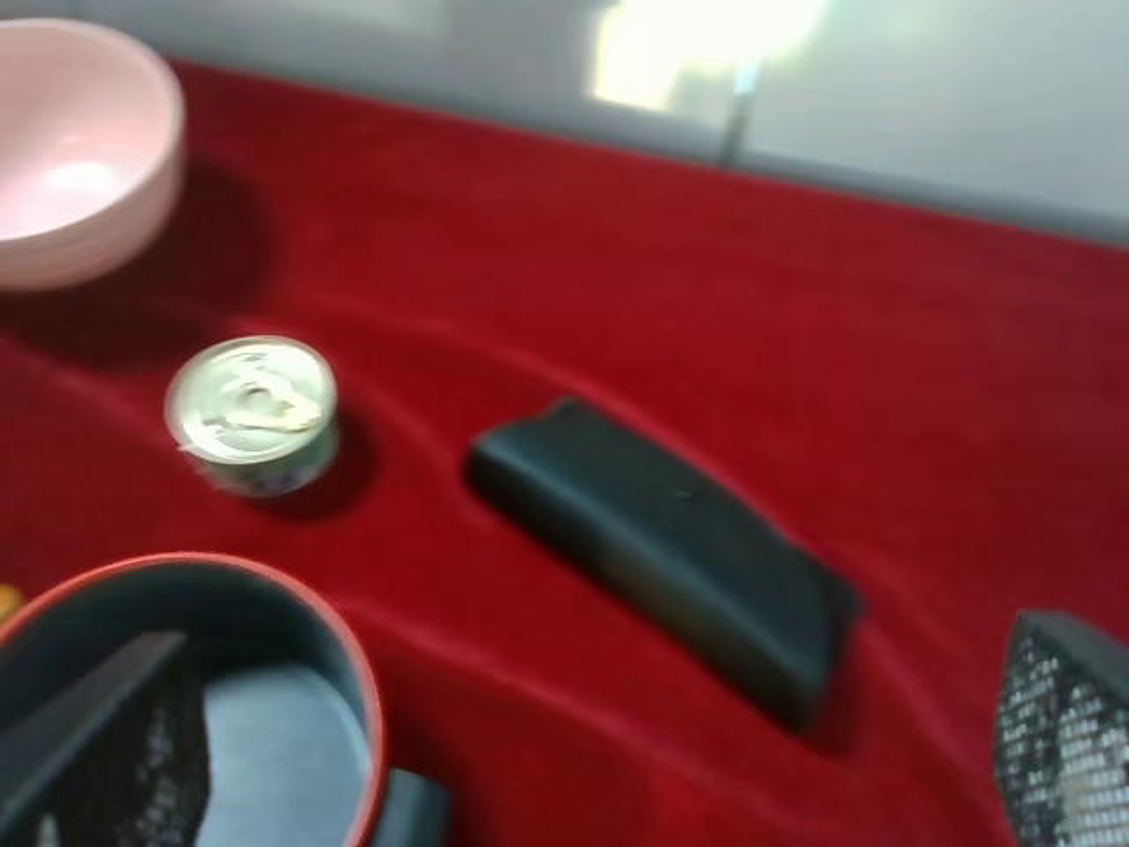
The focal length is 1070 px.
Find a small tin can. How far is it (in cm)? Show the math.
Pixel: (253, 401)
Endpoints: (166, 416), (334, 416)
Span in pixels = 334 - 166 = 168 px
Actual span ≈ 6.9 cm
Depth = focal length * actual span / span in pixels = 1070 * 6.9 / 168 = 43.9 cm
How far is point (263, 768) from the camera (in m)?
0.414
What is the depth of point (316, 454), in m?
0.474
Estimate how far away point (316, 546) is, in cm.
46.7
